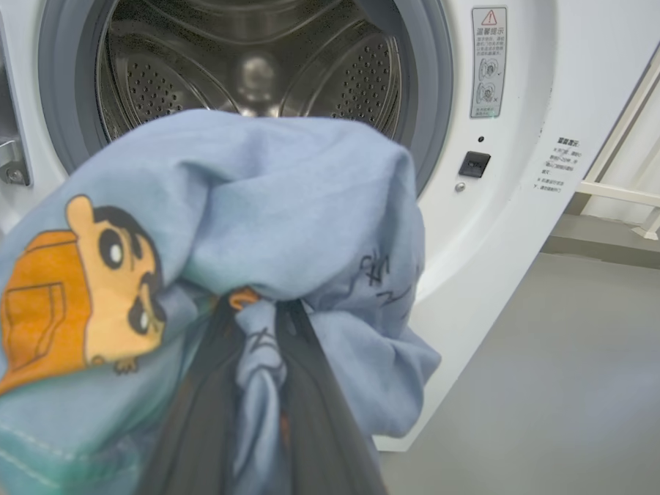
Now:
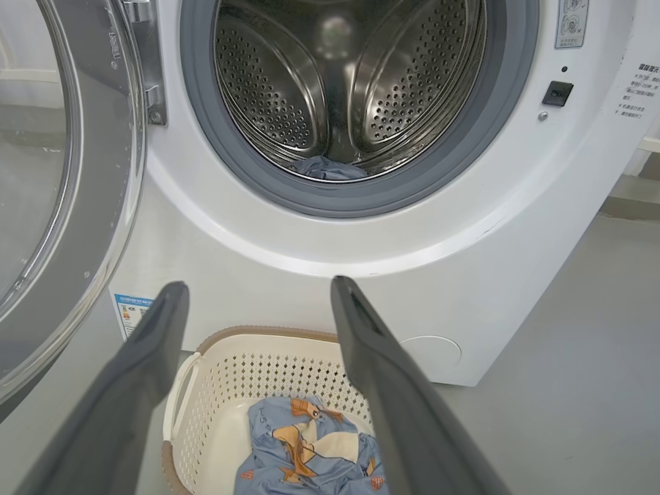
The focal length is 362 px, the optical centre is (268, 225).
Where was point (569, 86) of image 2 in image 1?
[486, 157]
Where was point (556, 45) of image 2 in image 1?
[471, 114]
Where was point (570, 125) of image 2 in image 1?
[489, 196]
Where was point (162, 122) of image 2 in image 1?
[24, 181]
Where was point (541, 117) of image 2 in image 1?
[458, 188]
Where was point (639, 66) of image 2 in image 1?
[558, 140]
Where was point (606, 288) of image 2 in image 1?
[531, 329]
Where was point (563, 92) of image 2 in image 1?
[480, 162]
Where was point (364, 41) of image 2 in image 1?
[287, 84]
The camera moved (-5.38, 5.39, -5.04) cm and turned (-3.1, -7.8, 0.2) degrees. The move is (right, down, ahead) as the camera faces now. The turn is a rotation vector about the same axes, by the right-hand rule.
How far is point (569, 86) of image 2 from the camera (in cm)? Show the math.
Same point in image 1: (486, 157)
Lens distortion: too large to triangulate
Estimated depth ~ 31.8 cm
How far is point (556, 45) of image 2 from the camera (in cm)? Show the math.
Same point in image 1: (471, 114)
Lens distortion: too large to triangulate
Estimated depth ~ 30.3 cm
